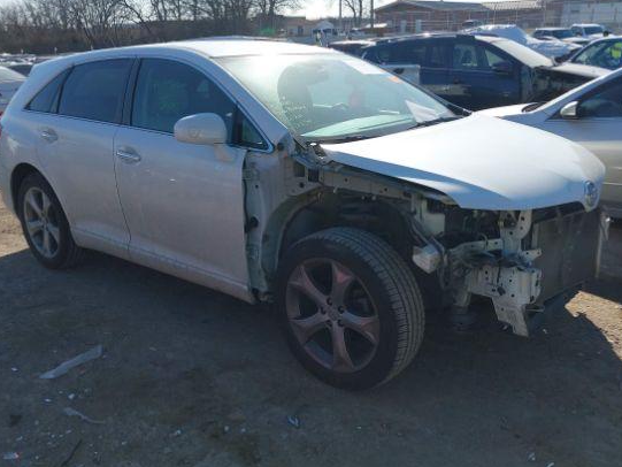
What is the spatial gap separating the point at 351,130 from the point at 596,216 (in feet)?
4.82

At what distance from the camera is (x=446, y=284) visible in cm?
310

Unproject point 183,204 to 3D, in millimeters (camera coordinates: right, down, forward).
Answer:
(-767, -176, 3688)

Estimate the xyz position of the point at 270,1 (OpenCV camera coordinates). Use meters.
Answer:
(-3.53, -20.32, 53.87)

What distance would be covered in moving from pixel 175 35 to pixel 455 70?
128 ft

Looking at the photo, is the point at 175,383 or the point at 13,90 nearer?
the point at 175,383

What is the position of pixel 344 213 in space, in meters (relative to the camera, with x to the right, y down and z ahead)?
(0.19, -0.11, 3.44)

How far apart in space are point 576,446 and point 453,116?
2.24m

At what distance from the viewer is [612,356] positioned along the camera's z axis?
3.58m

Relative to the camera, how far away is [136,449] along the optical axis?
2870 mm

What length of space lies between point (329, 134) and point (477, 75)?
714 cm

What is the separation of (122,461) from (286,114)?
6.51ft

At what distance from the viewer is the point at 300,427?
9.83ft

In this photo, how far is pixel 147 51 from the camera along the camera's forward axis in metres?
4.15

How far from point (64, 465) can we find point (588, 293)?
3.61 m

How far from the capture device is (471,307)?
127 inches

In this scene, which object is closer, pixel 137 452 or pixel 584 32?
pixel 137 452

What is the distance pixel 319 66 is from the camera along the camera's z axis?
4106 millimetres

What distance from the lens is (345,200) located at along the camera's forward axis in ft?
11.3

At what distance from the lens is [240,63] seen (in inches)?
149

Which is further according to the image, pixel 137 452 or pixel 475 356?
pixel 475 356

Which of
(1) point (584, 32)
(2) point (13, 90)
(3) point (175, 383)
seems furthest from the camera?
(1) point (584, 32)

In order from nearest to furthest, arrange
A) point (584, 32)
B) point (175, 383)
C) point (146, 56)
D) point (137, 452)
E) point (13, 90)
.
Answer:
point (137, 452) → point (175, 383) → point (146, 56) → point (13, 90) → point (584, 32)
